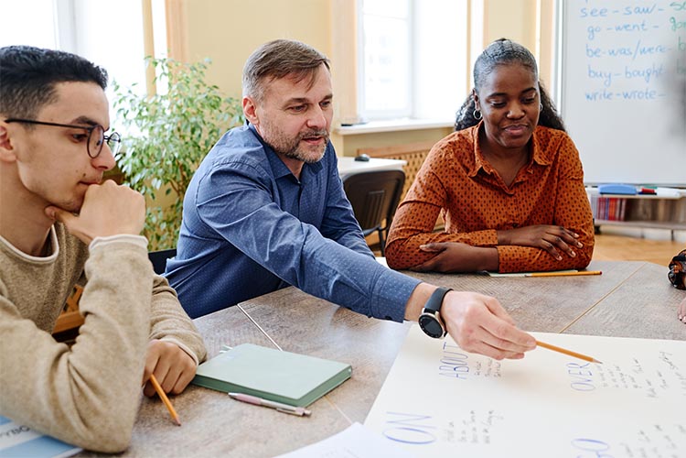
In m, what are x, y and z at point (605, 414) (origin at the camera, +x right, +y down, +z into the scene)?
(0.34, 0.24, 0.89)

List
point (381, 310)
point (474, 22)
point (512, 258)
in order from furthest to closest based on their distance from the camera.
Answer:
point (474, 22), point (512, 258), point (381, 310)

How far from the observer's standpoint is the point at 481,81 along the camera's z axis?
2041 millimetres

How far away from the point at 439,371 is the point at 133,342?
457 millimetres

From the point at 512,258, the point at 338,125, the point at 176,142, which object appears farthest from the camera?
the point at 338,125

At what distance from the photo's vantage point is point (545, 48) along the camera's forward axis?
222 inches

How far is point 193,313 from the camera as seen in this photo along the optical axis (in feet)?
5.72

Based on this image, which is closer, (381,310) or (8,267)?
(8,267)

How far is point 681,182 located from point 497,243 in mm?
2132

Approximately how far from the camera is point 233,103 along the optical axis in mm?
3551

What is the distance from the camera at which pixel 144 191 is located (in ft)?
10.8

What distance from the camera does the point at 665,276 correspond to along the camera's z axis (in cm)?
171

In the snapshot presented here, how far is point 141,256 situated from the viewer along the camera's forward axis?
922mm

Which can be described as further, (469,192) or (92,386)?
(469,192)

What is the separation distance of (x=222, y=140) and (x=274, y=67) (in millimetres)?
269

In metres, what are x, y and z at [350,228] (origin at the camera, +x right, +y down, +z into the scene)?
(0.02, 0.00, 1.90)

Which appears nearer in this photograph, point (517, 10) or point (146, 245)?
point (146, 245)

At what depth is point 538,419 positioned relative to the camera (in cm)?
88

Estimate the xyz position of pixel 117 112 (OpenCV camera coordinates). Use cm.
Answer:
(-107, -55, 322)

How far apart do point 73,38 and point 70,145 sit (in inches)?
115

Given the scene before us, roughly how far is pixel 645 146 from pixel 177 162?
2429 mm

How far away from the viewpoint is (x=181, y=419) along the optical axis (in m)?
0.90

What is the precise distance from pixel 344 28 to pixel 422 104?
1527mm
